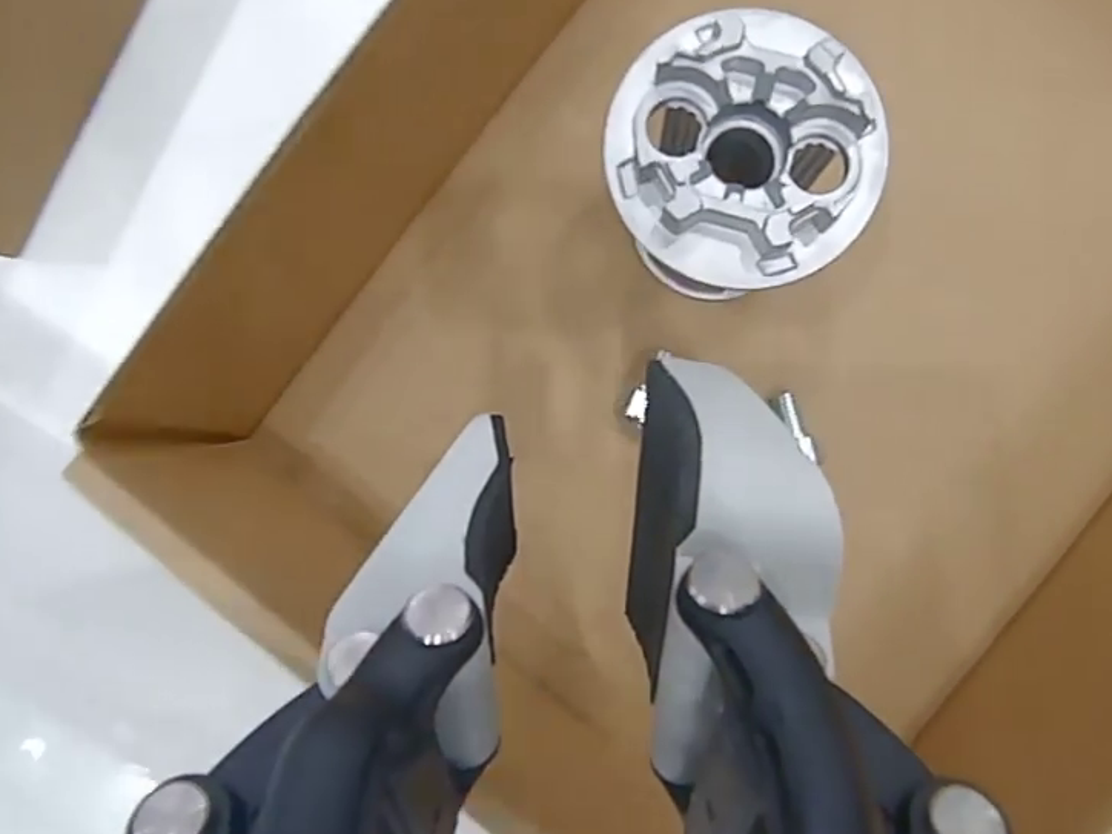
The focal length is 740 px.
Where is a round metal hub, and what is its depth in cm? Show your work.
Location: (744, 131)
Edge pixels: (609, 183), (883, 115)
Span in the image = √((883 − 609)² + (183 − 115)²) = 282 px
Real span ≈ 6.0 cm
Distance from the camera = focal length × real span ÷ span in the image = 740 × 6.0 ÷ 282 = 15.7 cm
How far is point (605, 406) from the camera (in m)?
0.213
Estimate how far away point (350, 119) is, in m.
0.158
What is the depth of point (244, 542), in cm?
16.5
